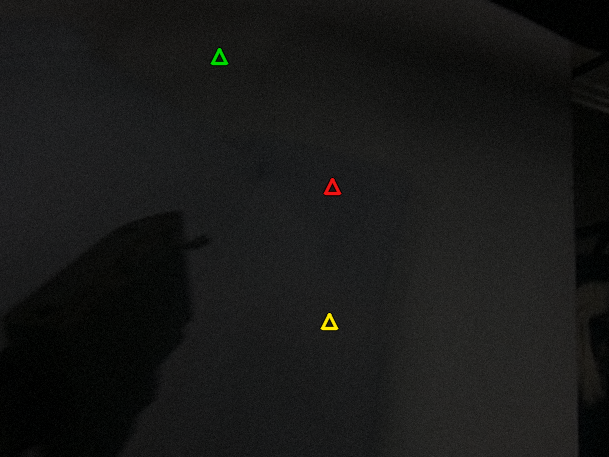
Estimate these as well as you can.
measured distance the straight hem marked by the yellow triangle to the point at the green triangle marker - 15cm
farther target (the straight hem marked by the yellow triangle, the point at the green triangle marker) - the point at the green triangle marker
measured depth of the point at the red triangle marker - 21cm
